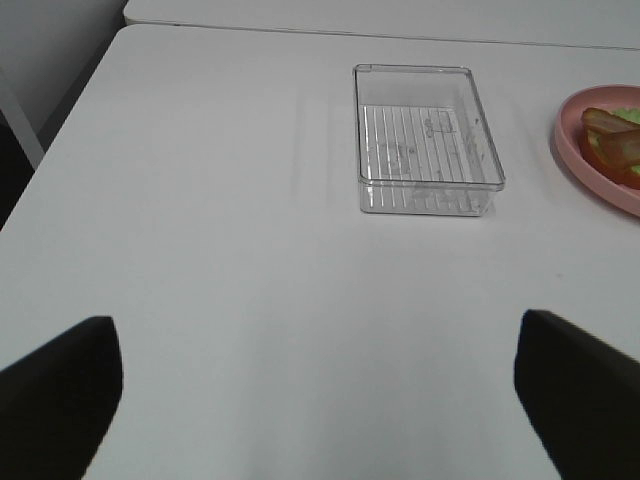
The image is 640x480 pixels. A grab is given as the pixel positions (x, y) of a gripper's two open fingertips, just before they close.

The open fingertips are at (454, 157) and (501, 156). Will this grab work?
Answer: Yes

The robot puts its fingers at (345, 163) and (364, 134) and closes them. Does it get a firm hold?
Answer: No

